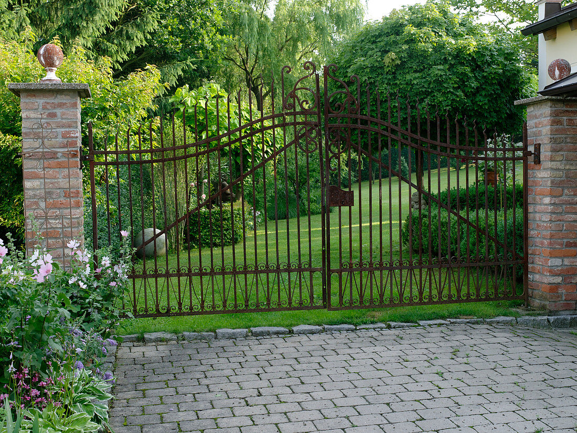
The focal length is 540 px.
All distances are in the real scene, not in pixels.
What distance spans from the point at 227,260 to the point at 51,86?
16.6 ft

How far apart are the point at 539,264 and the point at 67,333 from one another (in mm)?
4439

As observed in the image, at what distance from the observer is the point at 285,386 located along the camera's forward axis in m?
3.81

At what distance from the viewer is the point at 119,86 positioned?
8.43 m

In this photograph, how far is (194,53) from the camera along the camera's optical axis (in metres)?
18.0

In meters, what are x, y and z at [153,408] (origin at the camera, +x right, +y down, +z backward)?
(-0.86, 1.22, -3.44)

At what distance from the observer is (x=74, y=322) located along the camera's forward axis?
3.35 metres

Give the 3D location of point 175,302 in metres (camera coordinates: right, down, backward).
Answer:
(-1.32, 1.00, -6.34)

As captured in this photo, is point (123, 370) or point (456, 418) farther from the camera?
point (123, 370)

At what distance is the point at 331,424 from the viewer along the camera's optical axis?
3180mm

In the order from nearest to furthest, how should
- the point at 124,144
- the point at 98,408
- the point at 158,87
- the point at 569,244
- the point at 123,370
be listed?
the point at 98,408
the point at 123,370
the point at 569,244
the point at 124,144
the point at 158,87

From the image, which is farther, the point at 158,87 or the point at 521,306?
the point at 158,87

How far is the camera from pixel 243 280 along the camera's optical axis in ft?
25.1

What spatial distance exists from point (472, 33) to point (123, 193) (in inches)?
272

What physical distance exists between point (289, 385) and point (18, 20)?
43.7 ft

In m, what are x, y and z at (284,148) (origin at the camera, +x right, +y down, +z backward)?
(-0.03, -0.61, -4.80)

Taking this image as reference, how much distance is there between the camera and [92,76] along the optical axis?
24.6 ft

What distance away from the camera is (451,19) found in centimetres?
968

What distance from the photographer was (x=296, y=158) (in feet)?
16.6

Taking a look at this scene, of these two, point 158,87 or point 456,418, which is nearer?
point 456,418

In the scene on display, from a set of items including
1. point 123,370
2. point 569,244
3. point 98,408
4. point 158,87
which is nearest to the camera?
point 98,408

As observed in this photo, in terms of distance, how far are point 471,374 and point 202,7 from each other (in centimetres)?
1690

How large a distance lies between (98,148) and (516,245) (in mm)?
5415
